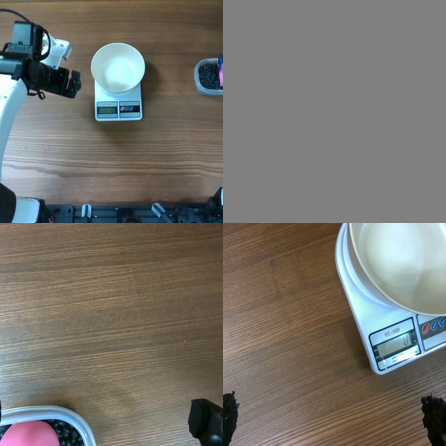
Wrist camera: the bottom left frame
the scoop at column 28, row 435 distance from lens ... 20 cm
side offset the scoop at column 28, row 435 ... left by 7 cm
